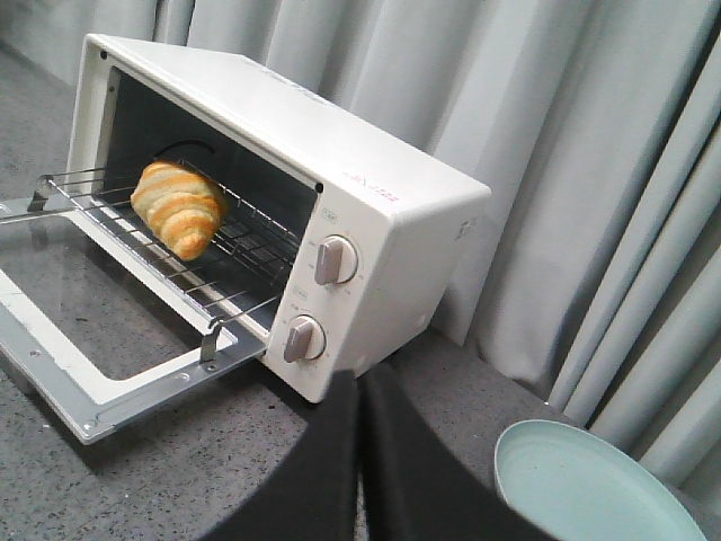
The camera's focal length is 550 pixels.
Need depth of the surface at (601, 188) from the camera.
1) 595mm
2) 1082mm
1
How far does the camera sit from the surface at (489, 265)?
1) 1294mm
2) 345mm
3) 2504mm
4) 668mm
4
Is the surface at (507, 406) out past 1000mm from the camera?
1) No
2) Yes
1
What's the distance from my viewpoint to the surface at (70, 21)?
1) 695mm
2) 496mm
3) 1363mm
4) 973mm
4
